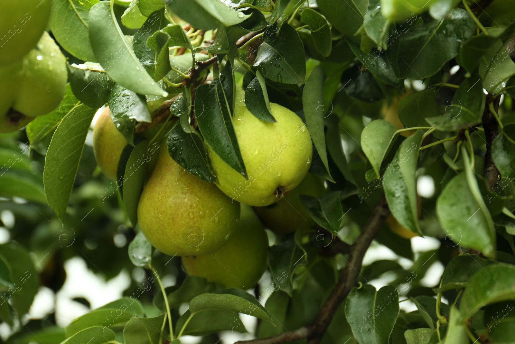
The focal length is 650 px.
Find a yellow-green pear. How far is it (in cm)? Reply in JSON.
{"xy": [265, 155], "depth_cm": 40.8}
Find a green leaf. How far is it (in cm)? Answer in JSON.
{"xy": [65, 157], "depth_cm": 45.2}
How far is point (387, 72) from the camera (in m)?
0.416
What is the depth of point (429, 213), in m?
0.645
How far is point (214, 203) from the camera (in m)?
0.442
